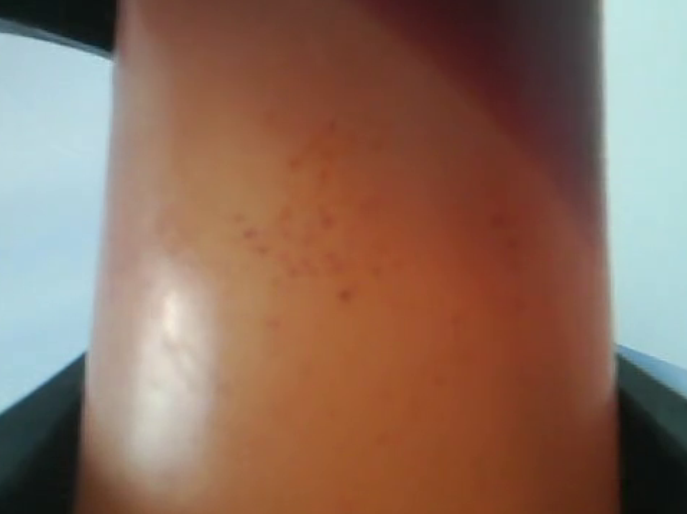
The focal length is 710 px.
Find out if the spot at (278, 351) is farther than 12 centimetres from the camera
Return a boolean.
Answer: False
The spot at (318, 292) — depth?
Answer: 7.2 centimetres
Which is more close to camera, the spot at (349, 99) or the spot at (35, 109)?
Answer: The spot at (349, 99)
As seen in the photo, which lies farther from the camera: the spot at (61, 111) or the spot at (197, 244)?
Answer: The spot at (61, 111)
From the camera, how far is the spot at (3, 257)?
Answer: 53.8 centimetres
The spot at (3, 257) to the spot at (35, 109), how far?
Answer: 11.5 centimetres
